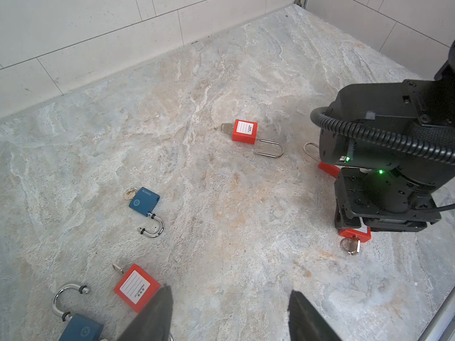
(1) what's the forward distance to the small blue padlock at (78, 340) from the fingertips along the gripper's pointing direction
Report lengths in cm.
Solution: 9.1 centimetres.
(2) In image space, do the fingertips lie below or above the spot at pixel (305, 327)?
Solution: Above.
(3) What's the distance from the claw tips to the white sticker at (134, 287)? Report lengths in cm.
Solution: 24.7 centimetres.
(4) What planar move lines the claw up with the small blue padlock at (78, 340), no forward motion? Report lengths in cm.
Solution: Left 18.0 centimetres and down 19.9 centimetres.
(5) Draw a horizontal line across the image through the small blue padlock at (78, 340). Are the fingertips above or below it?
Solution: Above.
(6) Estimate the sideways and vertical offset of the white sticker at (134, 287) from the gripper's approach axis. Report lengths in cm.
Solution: Left 12.2 centimetres and down 16.8 centimetres.
